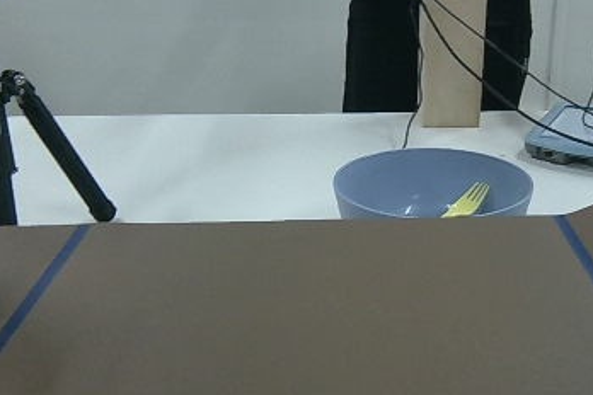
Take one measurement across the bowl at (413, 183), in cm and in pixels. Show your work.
Actual size ≈ 19.6 cm
Edge pixels: (333, 183), (532, 183)
Size in the image = 532 - 333 = 199 px
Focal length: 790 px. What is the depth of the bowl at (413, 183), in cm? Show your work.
Distance from the camera = focal length * actual size / size in the image = 790 * 19.6 / 199 = 77.8 cm
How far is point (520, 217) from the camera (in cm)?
67.4
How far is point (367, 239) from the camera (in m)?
0.63
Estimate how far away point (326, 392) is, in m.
0.45
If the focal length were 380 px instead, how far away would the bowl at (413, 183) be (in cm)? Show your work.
Distance from the camera = focal length * actual size / size in the image = 380 * 19.6 / 199 = 37.4 cm
